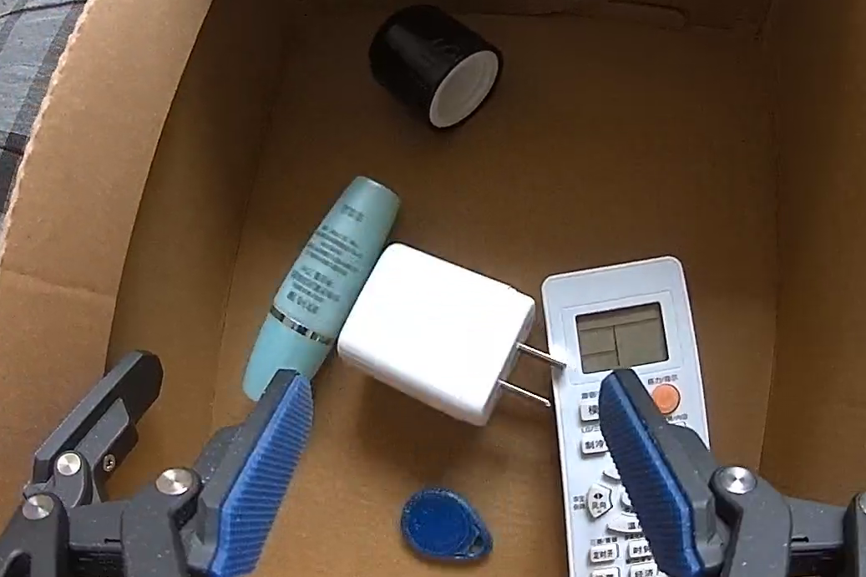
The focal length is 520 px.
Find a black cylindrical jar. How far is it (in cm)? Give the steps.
Location: (433, 64)
Endpoints: (401, 103), (464, 23)
Size in the image = sqrt((464 - 401)**2 + (103 - 23)**2) = 102 px
Real size ~ 3.6 cm
Depth = focal length * real size / size in the image = 520 * 3.6 / 102 = 18.4 cm
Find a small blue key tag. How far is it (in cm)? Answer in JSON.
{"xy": [444, 523], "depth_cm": 15.9}
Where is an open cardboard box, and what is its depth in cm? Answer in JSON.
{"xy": [76, 198], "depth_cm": 11.0}
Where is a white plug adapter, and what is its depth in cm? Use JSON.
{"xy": [438, 341], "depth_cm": 15.0}
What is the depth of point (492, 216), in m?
0.184
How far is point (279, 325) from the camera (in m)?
0.163
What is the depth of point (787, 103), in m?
0.158
